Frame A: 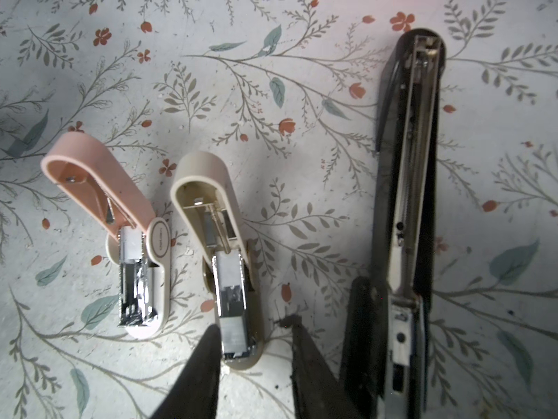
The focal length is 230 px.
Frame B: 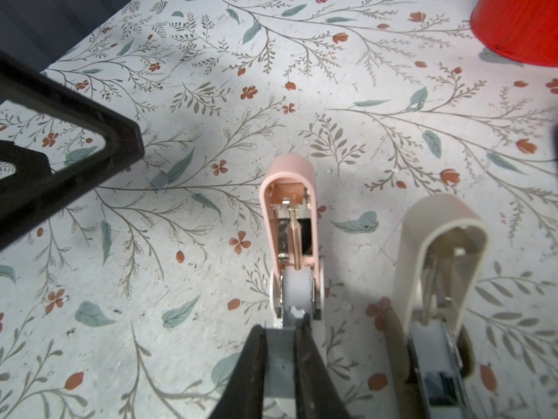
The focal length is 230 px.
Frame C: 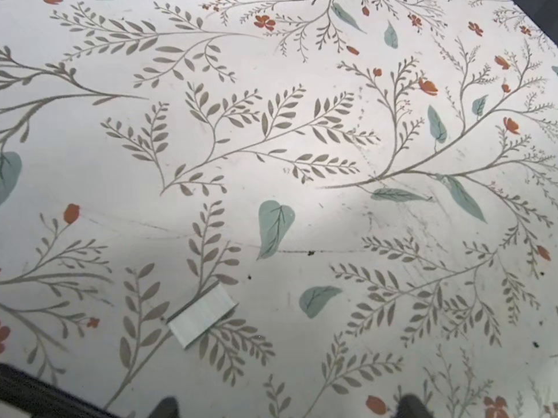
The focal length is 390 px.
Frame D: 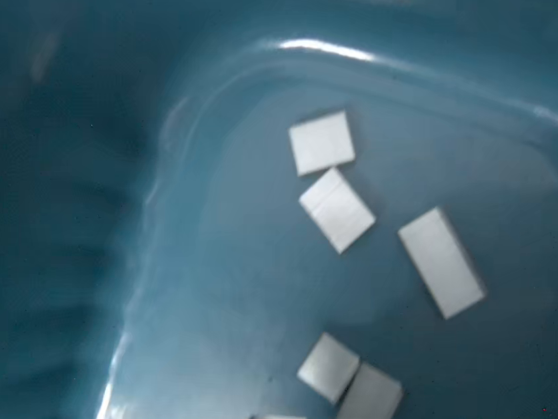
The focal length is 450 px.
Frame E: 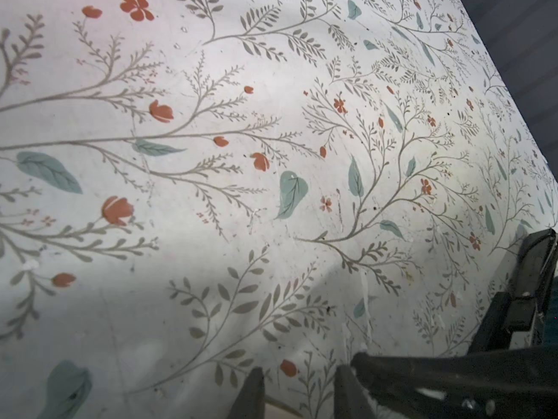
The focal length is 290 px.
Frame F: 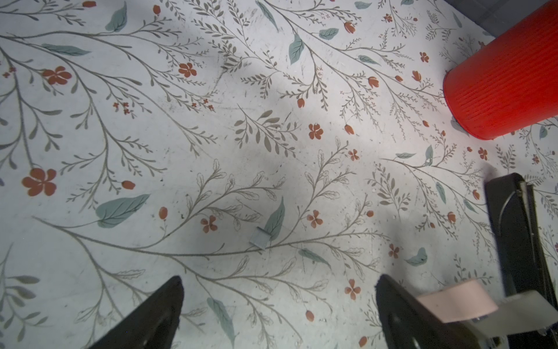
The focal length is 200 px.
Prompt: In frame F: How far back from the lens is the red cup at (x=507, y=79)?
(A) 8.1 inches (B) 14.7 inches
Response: A

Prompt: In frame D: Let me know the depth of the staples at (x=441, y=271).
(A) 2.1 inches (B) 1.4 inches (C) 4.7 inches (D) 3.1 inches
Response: C

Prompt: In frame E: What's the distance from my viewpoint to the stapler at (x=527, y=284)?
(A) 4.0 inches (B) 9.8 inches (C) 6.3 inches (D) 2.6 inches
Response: B

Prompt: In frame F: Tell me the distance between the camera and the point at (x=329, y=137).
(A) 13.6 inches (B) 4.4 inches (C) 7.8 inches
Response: C

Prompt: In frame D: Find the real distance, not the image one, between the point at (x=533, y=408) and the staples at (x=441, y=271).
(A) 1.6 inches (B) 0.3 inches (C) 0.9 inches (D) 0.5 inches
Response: A

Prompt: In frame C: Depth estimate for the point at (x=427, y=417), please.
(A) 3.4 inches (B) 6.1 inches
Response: A

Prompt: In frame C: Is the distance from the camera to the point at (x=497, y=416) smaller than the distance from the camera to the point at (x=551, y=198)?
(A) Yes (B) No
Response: A

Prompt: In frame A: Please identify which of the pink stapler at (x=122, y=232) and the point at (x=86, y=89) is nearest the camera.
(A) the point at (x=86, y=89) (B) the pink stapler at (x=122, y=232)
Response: B

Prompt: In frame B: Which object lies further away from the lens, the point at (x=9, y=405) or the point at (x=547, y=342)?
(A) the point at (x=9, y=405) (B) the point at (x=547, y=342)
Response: A

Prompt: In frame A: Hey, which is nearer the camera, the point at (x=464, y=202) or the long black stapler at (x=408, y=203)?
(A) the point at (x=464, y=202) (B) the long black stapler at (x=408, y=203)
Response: B

